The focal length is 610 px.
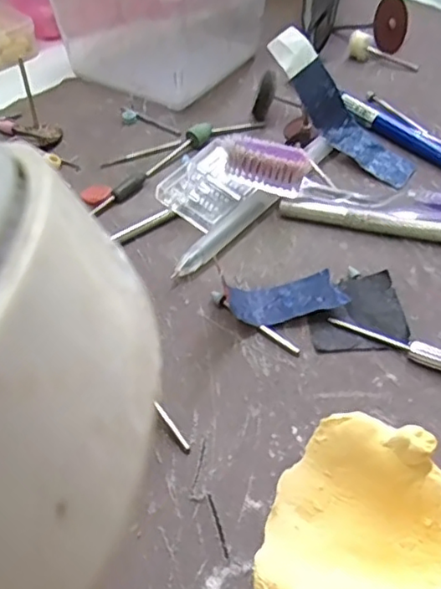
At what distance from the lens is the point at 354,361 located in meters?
0.22

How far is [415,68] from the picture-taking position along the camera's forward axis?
360 millimetres

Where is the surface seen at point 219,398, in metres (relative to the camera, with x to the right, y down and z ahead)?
(0.000, 0.036, 0.207)

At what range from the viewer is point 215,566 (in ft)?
0.55

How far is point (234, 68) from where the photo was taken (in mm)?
359

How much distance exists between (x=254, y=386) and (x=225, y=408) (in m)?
0.01

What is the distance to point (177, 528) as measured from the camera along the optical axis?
0.17 m

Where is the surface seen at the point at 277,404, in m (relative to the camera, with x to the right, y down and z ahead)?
(0.019, 0.037, 0.205)

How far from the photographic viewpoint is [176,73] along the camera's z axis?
315 mm

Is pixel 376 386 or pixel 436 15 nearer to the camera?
pixel 376 386

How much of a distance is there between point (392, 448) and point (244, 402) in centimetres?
5.3

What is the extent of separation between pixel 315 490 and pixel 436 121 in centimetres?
22.6

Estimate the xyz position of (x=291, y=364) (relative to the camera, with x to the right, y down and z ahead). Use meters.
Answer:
(0.025, 0.025, 0.217)

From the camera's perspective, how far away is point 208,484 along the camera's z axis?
0.605 ft

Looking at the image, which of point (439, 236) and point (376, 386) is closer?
point (376, 386)

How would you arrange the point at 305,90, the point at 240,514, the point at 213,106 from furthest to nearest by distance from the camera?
the point at 213,106
the point at 305,90
the point at 240,514

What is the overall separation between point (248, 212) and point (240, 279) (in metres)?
0.04

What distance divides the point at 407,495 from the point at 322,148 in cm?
18.0

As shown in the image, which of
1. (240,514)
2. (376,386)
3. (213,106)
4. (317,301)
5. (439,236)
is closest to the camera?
(240,514)

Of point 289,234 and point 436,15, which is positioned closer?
point 289,234

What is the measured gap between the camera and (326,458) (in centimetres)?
17.6

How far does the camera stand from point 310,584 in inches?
5.94

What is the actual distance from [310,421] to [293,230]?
0.09 meters
